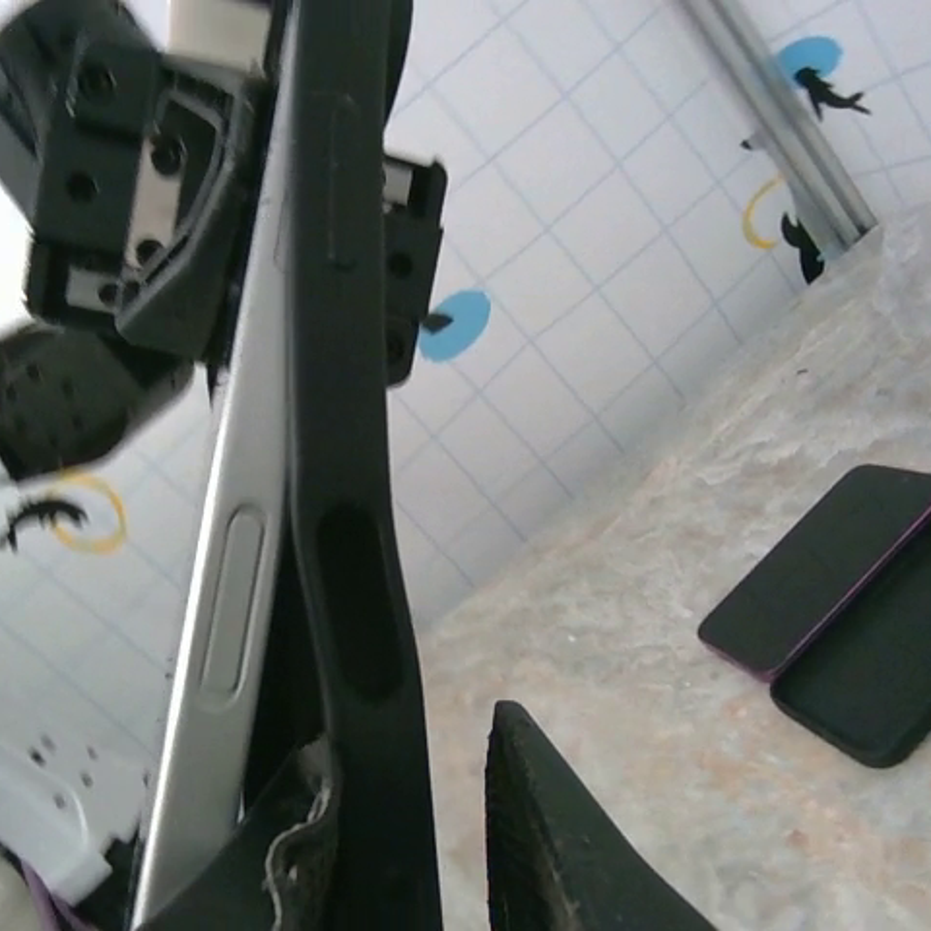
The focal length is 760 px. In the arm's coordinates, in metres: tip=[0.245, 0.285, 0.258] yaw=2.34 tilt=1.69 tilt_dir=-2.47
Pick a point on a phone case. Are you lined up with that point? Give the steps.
Phone case: at (906, 641)
Going straight down, the gripper lands: below the image
Offset right in the image ≈ 0.092 m
Offset up in the image ≈ 0.231 m
Image right, in the arm's axes = (cos(yaw), sin(yaw)) = (cos(2.34), sin(2.34)) = (-0.696, 0.718)
Image up, in the arm's axes = (-sin(yaw), cos(yaw)) = (-0.718, -0.696)
Move = offset right × image right + offset up × image up = 0.092 × (-0.696, 0.718) + 0.231 × (-0.718, -0.696) = (-0.230, -0.095) m
New position = tip + move = (0.245, 0.285) + (-0.230, -0.095) = (0.015, 0.190) m
Length of the move = √((-0.230)² + (-0.095)²) = 0.249 m
Lined up (within 0.02 m)? 0.249 ≥ 0.02, so no
